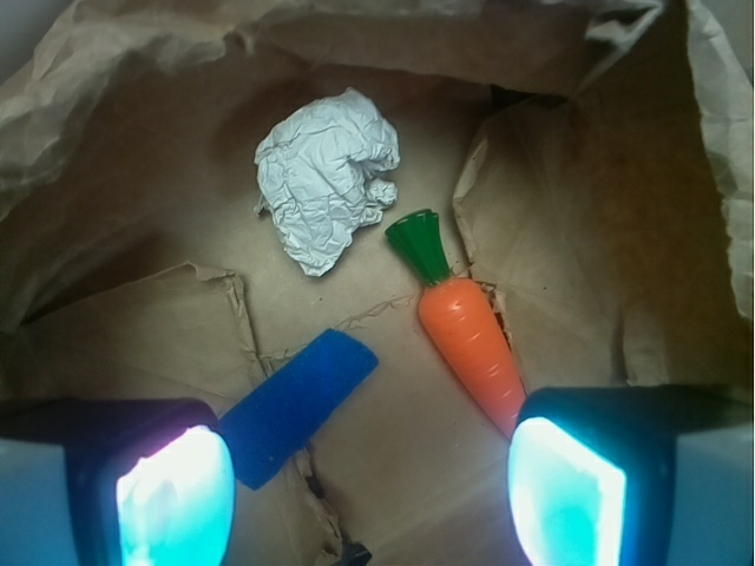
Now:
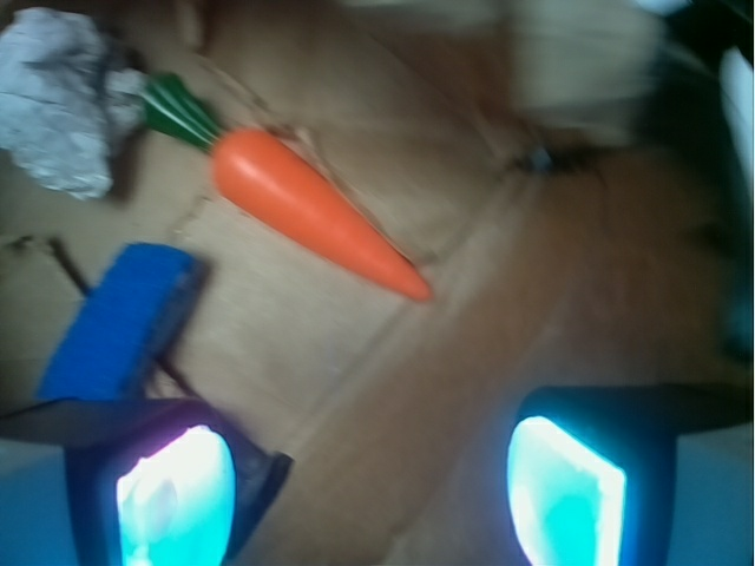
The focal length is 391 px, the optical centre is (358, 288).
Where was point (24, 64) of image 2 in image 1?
[347, 158]
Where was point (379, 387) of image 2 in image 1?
[464, 514]
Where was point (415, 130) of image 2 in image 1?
[571, 324]
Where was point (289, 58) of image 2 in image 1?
[505, 229]
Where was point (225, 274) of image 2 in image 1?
[381, 375]
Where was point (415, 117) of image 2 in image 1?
[575, 314]
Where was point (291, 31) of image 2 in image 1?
[516, 209]
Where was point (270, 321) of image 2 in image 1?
[401, 429]
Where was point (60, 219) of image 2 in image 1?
[253, 265]
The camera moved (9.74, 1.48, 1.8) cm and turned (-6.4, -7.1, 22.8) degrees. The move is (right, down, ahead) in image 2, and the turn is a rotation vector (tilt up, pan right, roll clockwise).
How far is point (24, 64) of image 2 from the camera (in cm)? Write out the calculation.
Same point in image 1: (347, 158)
Lens distortion: too large to triangulate
Depth ≈ 10.9 cm
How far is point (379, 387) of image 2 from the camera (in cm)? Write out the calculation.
Same point in image 1: (464, 514)
Lens distortion: too large to triangulate
Depth ≈ 16.1 cm
